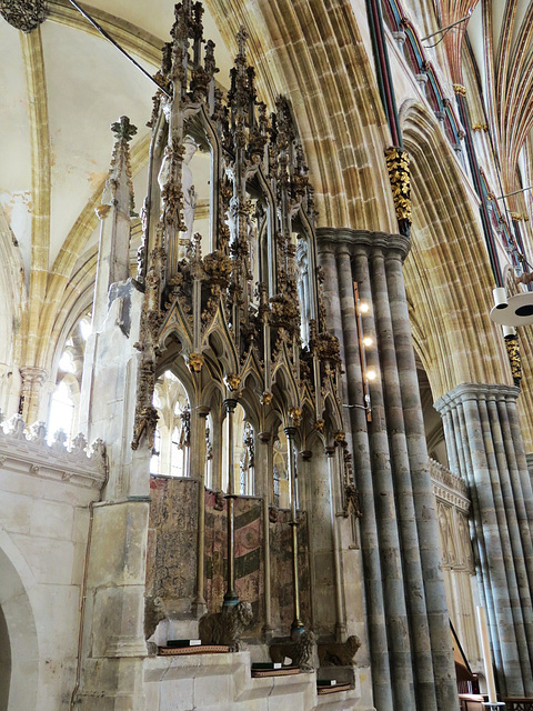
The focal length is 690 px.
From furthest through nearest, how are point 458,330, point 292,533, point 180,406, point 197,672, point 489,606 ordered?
point 180,406 → point 458,330 → point 489,606 → point 292,533 → point 197,672

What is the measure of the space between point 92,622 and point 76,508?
0.80 metres

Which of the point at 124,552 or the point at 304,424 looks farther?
the point at 304,424

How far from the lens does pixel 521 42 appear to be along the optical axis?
898 inches

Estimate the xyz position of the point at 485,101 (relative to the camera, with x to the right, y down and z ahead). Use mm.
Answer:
(7005, -8105, 22125)

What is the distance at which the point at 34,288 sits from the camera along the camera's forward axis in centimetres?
1538

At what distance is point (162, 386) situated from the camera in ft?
59.5

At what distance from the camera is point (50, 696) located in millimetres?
4516

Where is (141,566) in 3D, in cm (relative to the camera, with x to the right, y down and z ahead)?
(-88, 148, 486)

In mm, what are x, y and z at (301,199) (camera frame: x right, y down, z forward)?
(428, -1909, 8477)

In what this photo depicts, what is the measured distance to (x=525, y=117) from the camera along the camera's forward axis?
24656 mm

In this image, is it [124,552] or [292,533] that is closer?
[124,552]

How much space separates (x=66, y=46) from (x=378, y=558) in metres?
11.0

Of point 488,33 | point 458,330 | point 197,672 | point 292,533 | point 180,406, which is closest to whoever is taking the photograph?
point 197,672

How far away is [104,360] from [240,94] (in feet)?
12.9

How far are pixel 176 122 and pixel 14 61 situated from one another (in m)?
8.28

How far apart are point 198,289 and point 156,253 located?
18.4 inches

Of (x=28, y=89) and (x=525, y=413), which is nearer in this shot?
(x=28, y=89)

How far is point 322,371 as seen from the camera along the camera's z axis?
734cm

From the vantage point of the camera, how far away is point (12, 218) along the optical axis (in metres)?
15.1

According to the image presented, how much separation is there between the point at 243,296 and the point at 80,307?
10.7m

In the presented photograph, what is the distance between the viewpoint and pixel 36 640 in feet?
14.8

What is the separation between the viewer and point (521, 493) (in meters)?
13.1
